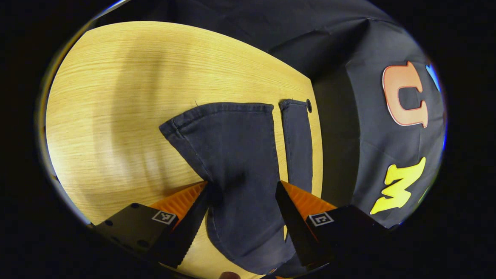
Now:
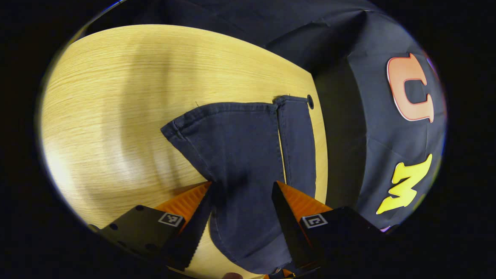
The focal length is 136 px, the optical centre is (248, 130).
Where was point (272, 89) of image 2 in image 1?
[277, 93]
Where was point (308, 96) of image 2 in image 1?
[307, 100]
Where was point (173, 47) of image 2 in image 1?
[196, 49]
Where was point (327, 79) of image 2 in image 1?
[325, 85]
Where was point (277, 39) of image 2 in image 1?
[280, 45]
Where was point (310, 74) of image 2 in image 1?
[309, 79]
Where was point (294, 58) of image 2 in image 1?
[295, 64]
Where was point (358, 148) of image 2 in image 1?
[351, 150]
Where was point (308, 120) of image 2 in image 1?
[307, 123]
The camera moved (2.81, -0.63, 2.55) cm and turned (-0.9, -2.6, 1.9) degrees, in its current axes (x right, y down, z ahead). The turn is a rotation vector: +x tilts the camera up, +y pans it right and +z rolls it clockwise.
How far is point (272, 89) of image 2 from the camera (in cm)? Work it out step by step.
Same point in image 1: (277, 93)
Lens distortion: too large to triangulate
Depth ≈ 26.3 cm
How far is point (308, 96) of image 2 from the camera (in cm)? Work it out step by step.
Same point in image 1: (307, 100)
Lens distortion: too large to triangulate
Depth ≈ 41.2 cm
